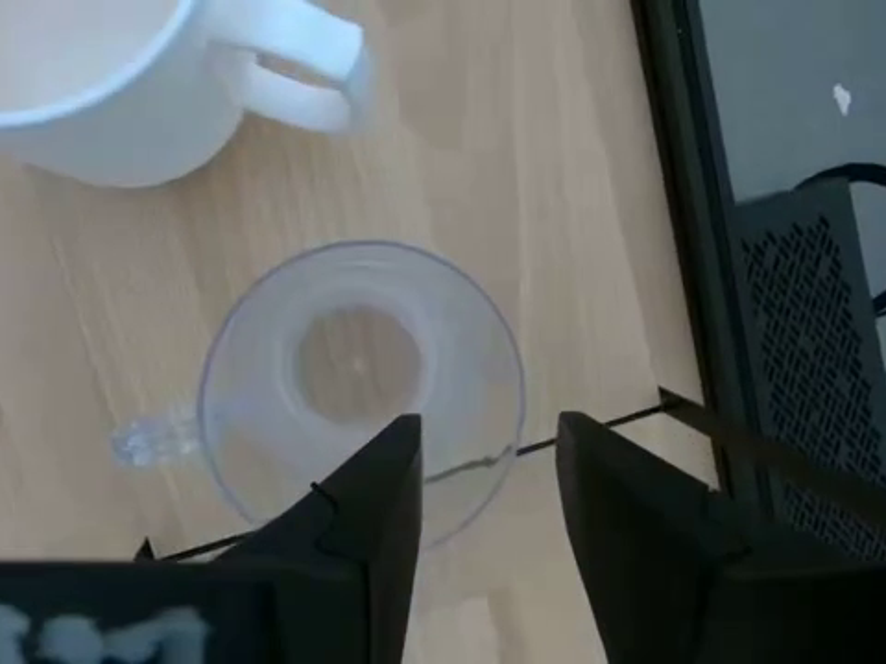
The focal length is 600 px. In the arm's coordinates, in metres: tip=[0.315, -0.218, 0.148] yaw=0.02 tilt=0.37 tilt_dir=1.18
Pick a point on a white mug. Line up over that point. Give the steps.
White mug: pixel (106, 89)
Where the gripper would land: (412, 377)
Gap right in the picture ≈ -0.069 m
Gap up in the picture ≈ 0.063 m
Picture right, in the arm's axes = (cos(yaw), sin(yaw)) = (cos(0.02), sin(0.02)) = (1.000, 0.020)
Picture up, in the arm's axes = (-sin(yaw), cos(yaw)) = (-0.020, 1.000)
Move = gap right × picture right + gap up × picture up = -0.069 × (1.000, 0.020) + 0.063 × (-0.020, 1.000) = (-0.070, 0.062) m
Goal = tip + move = (0.315, -0.218) + (-0.070, 0.062) = (0.245, -0.156) m
Length of the move = √((-0.070)² + 0.062²) = 0.094 m
Lined up before moving (within 0.02 m)? 0.094 ≥ 0.02, so no
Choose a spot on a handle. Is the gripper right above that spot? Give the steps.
Handle: pixel (277, 93)
Where the gripper would land: (412, 377)
Gap right in the picture ≈ -0.044 m
Gap up in the picture ≈ 0.088 m
Picture right, in the arm's axes = (cos(yaw), sin(yaw)) = (cos(0.02), sin(0.02)) = (1.000, 0.020)
Picture up, in the arm's axes = (-sin(yaw), cos(yaw)) = (-0.020, 1.000)
Move = gap right × picture right + gap up × picture up = -0.044 × (1.000, 0.020) + 0.088 × (-0.020, 1.000) = (-0.046, 0.087) m
Goal = tip + move = (0.315, -0.218) + (-0.046, 0.087) = (0.269, -0.131) m
Length of the move = √((-0.046)² + 0.087²) = 0.098 m
Lined up (within 0.02 m)? 0.098 ≥ 0.02, so no
